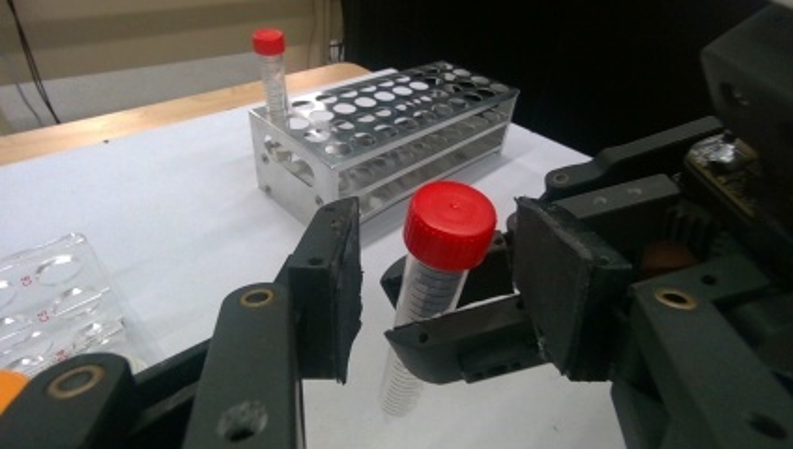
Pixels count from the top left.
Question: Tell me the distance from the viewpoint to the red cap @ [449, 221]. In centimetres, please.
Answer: The camera is 9.3 cm from the red cap @ [449, 221].

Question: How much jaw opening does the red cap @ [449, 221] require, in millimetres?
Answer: Around 20 mm across.

